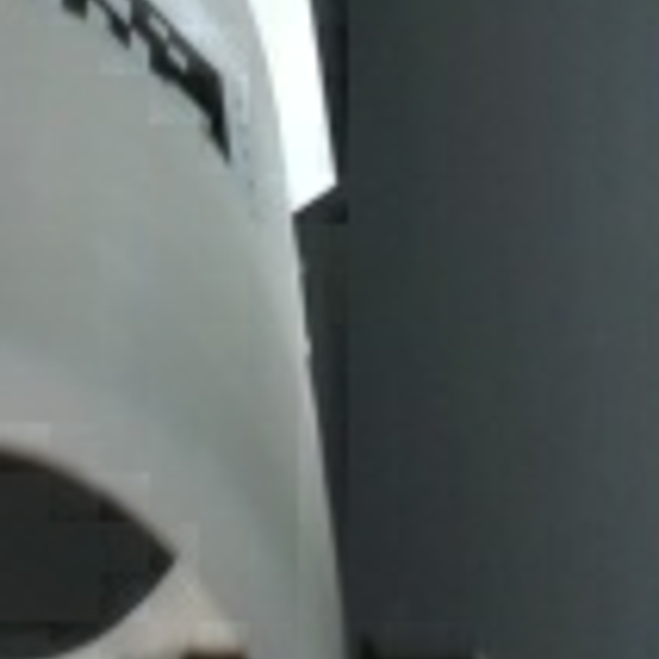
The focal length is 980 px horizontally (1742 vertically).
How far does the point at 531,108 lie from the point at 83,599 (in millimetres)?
188

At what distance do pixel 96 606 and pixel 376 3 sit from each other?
157mm

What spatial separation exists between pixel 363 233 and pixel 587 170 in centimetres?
8.3

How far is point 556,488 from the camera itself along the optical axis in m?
0.385

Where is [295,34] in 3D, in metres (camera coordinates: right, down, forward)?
(-0.010, -0.051, 0.298)

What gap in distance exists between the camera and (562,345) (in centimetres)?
37.3

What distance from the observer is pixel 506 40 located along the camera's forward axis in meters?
0.344

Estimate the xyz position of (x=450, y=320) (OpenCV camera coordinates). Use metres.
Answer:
(0.044, -0.002, 0.361)

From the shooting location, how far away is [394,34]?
0.335 meters

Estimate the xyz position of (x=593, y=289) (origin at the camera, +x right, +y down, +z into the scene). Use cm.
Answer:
(9.7, -0.9, 37.2)

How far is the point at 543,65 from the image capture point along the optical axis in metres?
0.349

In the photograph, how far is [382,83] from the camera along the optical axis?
338 millimetres

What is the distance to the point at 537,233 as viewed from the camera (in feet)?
1.188

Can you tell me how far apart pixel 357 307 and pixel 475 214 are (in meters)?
0.046

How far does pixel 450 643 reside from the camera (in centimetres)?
38.9

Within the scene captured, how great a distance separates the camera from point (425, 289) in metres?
0.357

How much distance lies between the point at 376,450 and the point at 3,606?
0.451 ft
